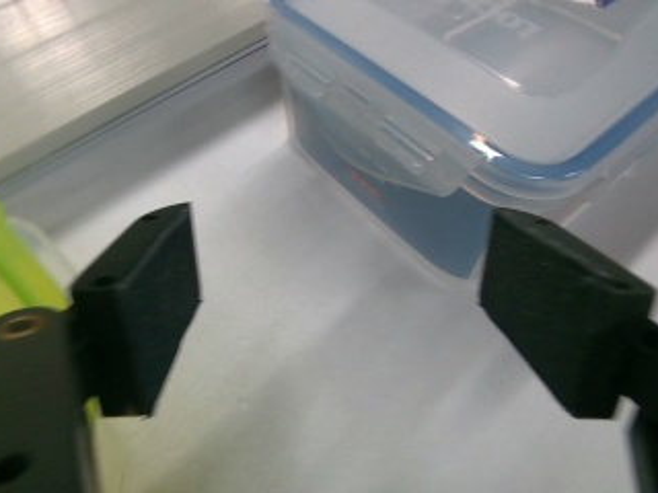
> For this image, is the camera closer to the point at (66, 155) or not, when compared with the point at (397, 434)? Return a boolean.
false
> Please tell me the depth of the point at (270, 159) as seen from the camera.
approximately 20.1 cm
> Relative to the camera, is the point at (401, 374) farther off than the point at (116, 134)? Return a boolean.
false
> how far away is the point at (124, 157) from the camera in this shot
approximately 20.1 cm
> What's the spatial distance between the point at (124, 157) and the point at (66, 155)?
approximately 2.8 cm
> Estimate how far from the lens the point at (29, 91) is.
approximately 20.6 cm
